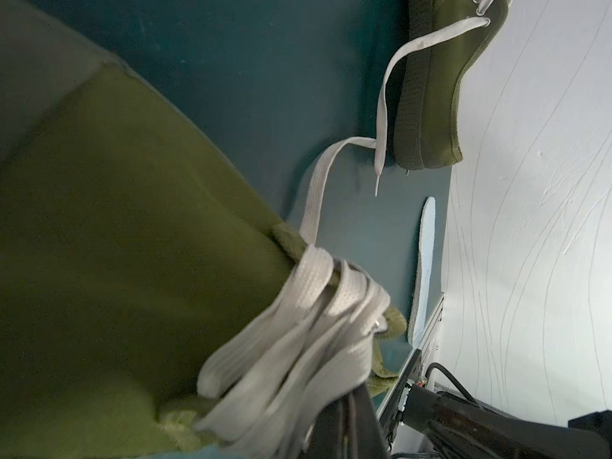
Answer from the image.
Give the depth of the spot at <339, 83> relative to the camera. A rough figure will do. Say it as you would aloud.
eight inches
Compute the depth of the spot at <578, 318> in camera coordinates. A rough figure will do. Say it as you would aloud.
twenty-one inches
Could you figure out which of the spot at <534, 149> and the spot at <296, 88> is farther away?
the spot at <534, 149>
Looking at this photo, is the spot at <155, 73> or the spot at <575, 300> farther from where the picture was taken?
the spot at <575, 300>
